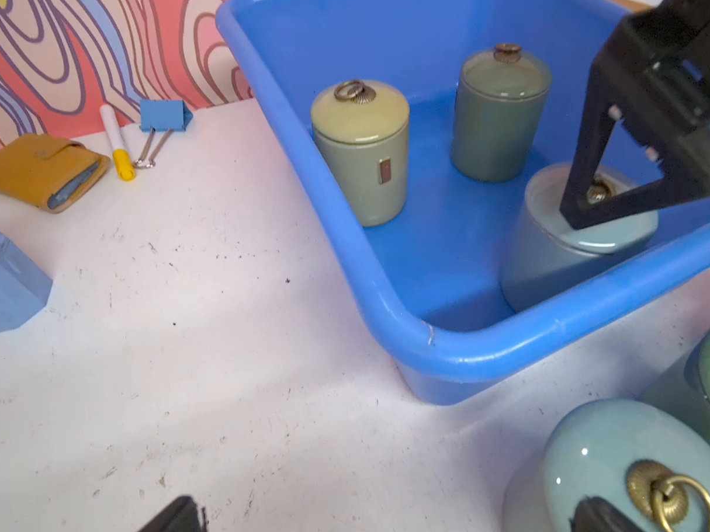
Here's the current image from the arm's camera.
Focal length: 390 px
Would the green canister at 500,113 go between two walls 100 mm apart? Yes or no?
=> yes
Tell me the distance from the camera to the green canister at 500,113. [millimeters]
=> about 340 mm
